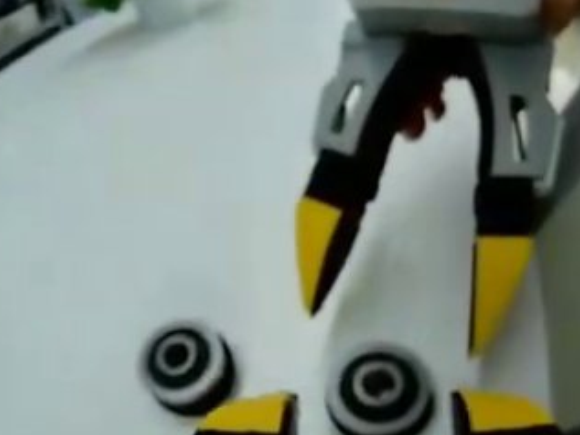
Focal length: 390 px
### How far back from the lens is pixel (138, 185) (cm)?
29.2 cm, roughly.

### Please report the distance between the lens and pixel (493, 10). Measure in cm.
The camera is 10.9 cm from pixel (493, 10).

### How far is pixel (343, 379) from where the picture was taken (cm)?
Maybe 14.5 cm.

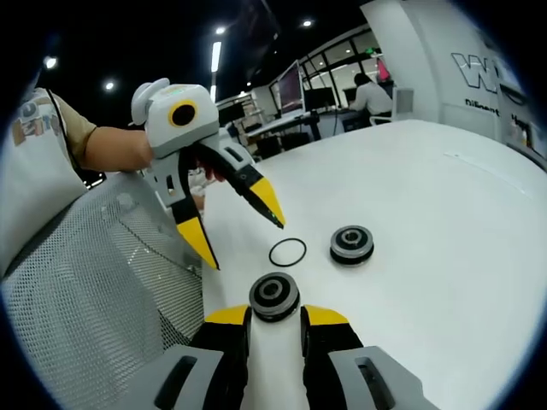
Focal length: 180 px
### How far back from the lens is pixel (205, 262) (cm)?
22.8 cm, roughly.

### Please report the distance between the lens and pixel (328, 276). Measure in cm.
The camera is 15.5 cm from pixel (328, 276).

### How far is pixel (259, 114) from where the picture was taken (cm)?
Maybe 342.5 cm.

